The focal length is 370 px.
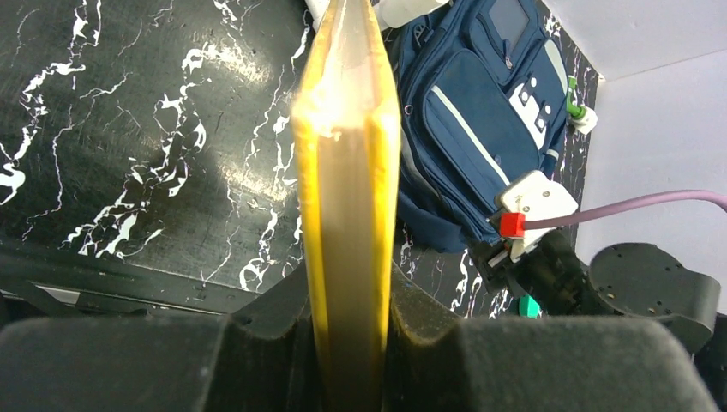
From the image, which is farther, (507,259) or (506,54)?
(506,54)

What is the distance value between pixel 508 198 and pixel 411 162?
0.549 ft

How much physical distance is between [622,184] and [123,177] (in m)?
0.976

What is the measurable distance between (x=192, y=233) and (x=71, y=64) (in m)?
0.174

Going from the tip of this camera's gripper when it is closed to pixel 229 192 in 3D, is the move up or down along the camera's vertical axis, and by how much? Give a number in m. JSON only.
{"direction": "up", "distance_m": 0.035}

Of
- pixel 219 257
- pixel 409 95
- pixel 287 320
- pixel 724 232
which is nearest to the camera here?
pixel 287 320

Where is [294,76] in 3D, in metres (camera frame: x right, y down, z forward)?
(-0.072, -0.154, 0.430)

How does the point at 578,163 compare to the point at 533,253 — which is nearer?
the point at 533,253

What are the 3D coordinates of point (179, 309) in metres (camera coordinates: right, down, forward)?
(-0.172, 0.097, 0.357)

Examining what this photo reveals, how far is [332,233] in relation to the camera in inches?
2.44

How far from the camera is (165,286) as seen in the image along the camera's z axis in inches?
13.73

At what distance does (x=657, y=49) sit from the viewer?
0.830 m

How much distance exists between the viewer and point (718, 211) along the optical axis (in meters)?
0.703

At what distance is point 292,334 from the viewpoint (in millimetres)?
73

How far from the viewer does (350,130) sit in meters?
0.053

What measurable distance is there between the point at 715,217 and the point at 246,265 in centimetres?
86.6

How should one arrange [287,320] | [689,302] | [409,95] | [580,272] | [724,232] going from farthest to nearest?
[724,232] → [409,95] → [580,272] → [689,302] → [287,320]

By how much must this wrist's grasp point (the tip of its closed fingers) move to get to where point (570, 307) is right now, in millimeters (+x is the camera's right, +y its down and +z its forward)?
(185, 66, 165)

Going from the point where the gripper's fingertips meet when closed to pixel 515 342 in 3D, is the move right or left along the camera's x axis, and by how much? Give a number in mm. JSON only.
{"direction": "right", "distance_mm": 16}

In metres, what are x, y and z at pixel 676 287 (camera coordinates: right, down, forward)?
(0.215, 0.052, 0.246)

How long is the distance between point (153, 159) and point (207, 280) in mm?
127

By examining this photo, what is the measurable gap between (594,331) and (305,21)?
477mm

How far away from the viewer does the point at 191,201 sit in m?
0.363

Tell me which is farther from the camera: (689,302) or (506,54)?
(506,54)

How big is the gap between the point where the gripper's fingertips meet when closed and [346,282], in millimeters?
82

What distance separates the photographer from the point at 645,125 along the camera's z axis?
0.853 metres

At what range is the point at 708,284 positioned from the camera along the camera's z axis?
0.246 metres
